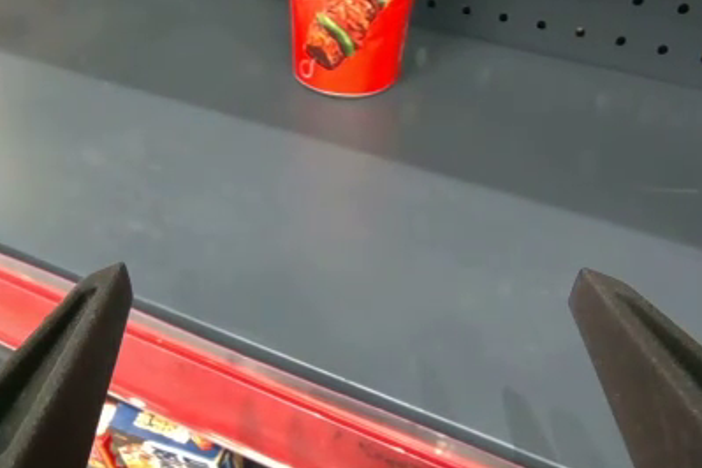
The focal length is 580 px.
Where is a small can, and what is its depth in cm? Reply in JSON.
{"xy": [349, 20], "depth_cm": 31.0}
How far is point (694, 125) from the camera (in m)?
0.34
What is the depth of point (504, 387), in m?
0.22
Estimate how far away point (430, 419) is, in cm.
21.0
